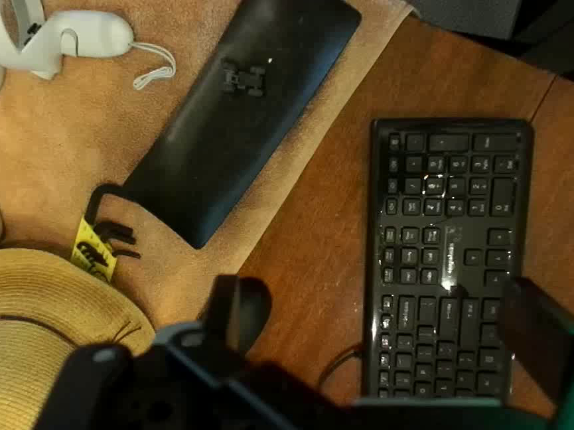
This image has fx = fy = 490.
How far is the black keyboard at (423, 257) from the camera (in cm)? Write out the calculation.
Real size ~ 13.5 cm
Edges: (367, 255), (520, 261)
Apparent size = sqrt((520 - 367)**2 + (261 - 255)**2) = 153 px
Distance = focal length * real size / apparent size = 490 * 13.5 / 153 = 43.2 cm
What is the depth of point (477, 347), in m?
0.453
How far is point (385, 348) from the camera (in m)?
0.471
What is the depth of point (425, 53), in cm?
43.4
